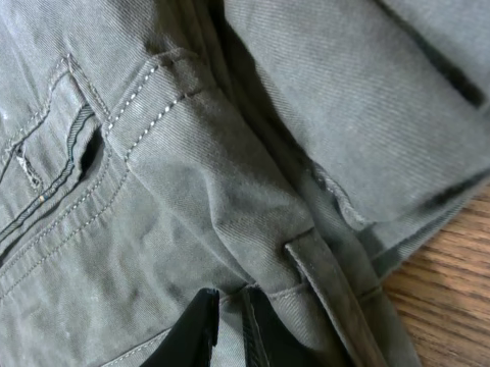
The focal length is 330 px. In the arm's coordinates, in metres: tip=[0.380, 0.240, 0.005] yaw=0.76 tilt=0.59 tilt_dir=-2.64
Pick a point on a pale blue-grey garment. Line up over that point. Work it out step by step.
Pale blue-grey garment: at (361, 107)
Going straight down, the gripper lands at: (244, 290)
Error right in the picture: about 0.028 m
Error up in the picture: about 0.055 m
Picture right, in the arm's axes = (cos(yaw), sin(yaw)) = (cos(0.76), sin(0.76)) = (0.725, 0.689)
Picture up, in the arm's axes = (-sin(yaw), cos(yaw)) = (-0.689, 0.725)
Move = error right * picture right + error up * picture up = 0.028 * (0.725, 0.689) + 0.055 * (-0.689, 0.725) = (-0.018, 0.059) m
Target = tip + move = (0.380, 0.240) + (-0.018, 0.059) = (0.362, 0.299) m
Length of the move = sqrt((-0.018)^2 + 0.059^2) = 0.062 m
Already lined up (within 0.02 m)? 0.062 >= 0.02, so no
